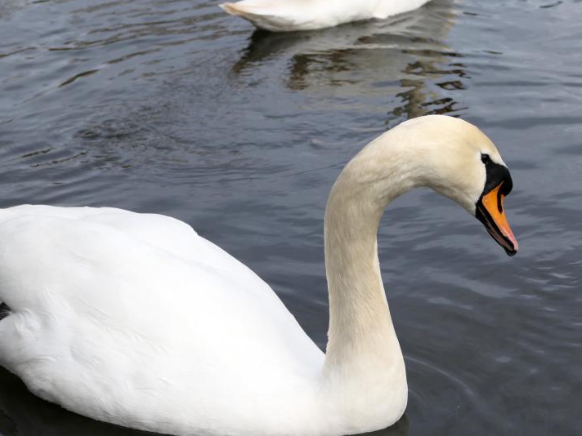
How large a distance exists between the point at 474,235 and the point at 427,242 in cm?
32

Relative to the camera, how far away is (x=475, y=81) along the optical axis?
9075mm

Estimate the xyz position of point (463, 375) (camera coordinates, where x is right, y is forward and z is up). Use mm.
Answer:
(792, 4927, -728)

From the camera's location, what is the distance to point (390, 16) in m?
11.3

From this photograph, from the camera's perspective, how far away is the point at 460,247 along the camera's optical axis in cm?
623

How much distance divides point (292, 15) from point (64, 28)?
7.39ft

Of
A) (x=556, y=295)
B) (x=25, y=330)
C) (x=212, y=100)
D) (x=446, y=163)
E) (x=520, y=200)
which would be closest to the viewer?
(x=446, y=163)

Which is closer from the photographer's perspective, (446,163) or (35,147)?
(446,163)

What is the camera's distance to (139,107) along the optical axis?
8564mm

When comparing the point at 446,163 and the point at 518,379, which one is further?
the point at 518,379

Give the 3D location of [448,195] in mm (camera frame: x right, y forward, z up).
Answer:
(581, 3953, 83)

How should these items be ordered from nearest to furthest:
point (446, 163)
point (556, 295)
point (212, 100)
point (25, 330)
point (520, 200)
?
point (446, 163), point (25, 330), point (556, 295), point (520, 200), point (212, 100)

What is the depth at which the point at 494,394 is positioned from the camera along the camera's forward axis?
15.6 feet

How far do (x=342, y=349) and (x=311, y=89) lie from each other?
5.01m

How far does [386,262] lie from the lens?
6084 mm

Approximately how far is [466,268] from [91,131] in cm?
341

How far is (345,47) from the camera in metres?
10.3

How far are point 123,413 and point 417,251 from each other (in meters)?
2.36

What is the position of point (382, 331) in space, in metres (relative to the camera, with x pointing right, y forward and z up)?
(0.37, 4.33, -0.46)

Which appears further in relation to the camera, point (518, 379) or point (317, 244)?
point (317, 244)

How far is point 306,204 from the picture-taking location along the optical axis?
6.88m

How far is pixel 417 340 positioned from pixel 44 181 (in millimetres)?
3178

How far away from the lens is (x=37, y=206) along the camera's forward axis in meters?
5.18
